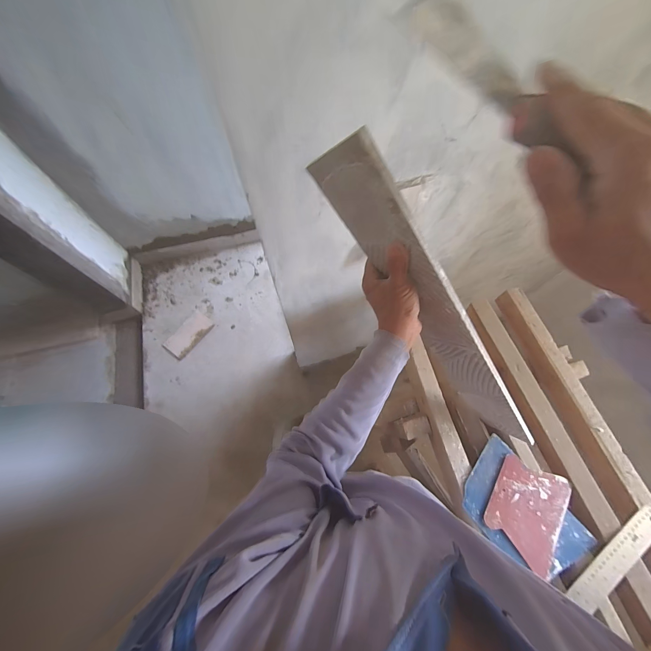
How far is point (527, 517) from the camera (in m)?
0.499
